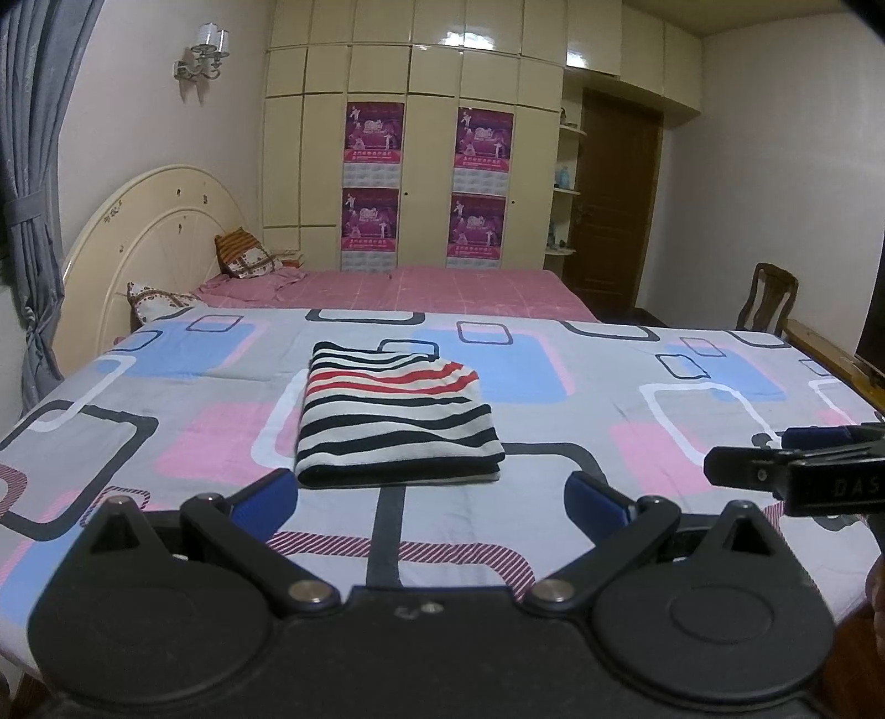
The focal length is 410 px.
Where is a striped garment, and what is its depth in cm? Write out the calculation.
Location: (396, 421)
Edges: (300, 416), (491, 409)
Apparent size = sqrt((491 - 300)^2 + (416 - 409)^2) = 191 px
Physical size ≈ 22.6 cm
Distance = focal length * physical size / apparent size = 410 * 22.6 / 191 = 48.5 cm
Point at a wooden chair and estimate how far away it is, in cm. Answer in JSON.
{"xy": [766, 296], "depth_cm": 205.9}
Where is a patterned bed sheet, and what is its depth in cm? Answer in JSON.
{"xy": [636, 410], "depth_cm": 61.1}
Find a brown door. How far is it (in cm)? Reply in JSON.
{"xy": [614, 199], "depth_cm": 324.9}
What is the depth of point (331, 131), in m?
2.450
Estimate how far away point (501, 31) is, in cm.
214.6
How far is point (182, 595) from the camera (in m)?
0.052
